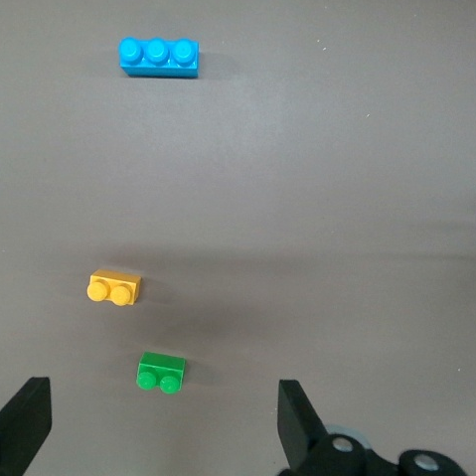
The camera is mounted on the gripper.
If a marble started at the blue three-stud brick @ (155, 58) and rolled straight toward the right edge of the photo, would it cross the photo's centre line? yes
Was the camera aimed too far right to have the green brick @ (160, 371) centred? yes
